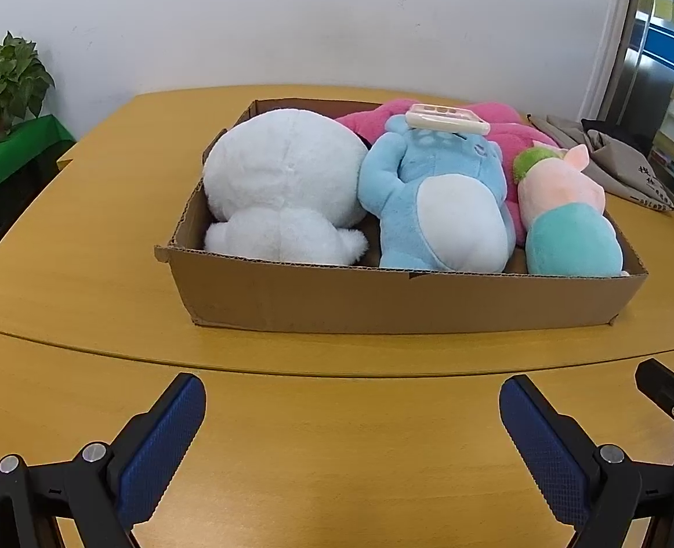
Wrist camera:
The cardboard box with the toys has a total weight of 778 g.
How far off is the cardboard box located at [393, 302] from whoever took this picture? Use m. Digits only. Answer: 0.262
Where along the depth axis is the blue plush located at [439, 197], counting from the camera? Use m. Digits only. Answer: 0.271
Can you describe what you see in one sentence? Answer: A shallow cardboard box full of soft toys sits on a yellow wooden table, with a plant on the left and folded grey fabric on the right.
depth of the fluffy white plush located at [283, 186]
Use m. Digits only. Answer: 0.272
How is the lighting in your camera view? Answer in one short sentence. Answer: The scene is evenly and brightly lit.
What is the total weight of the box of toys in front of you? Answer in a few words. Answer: 778 g
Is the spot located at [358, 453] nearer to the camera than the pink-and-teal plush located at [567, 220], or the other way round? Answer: spot located at [358, 453]
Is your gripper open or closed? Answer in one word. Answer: Open
